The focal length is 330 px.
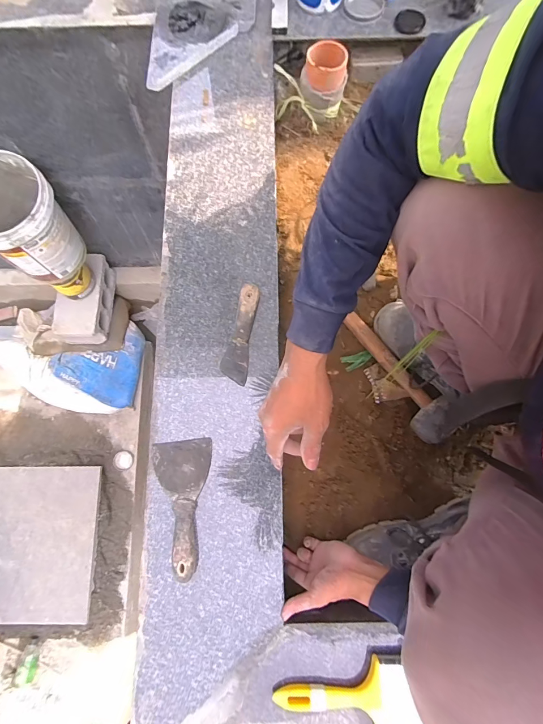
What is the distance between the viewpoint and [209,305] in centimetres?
59.1

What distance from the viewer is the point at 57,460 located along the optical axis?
141.8cm

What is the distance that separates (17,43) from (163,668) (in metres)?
1.32

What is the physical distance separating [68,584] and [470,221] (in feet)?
5.64

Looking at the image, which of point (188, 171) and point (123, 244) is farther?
point (123, 244)

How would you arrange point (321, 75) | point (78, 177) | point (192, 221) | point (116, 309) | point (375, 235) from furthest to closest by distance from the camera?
point (116, 309)
point (78, 177)
point (321, 75)
point (192, 221)
point (375, 235)

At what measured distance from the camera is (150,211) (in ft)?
4.40

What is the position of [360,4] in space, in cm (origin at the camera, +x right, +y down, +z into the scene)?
(19.5, -78.9, 80.5)

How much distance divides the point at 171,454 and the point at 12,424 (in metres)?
1.48

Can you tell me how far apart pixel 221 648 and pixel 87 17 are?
1292 millimetres

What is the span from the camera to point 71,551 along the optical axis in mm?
1289

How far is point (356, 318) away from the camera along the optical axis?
0.66 meters

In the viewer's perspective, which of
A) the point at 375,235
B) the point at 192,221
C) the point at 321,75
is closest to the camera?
the point at 375,235

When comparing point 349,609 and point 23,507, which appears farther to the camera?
point 23,507

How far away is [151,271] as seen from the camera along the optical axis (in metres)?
1.71

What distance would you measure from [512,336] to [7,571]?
183.9 cm

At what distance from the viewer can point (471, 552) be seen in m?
0.23

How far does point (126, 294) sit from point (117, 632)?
159.6 centimetres

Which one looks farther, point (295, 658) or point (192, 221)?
point (192, 221)

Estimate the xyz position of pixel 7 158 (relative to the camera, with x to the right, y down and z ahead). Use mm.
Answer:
(-859, -654, 1077)

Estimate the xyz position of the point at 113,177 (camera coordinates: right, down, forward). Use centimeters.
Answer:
(-56.0, -64.1, 118.3)

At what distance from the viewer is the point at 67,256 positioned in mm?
1216

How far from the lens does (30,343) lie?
165.2cm
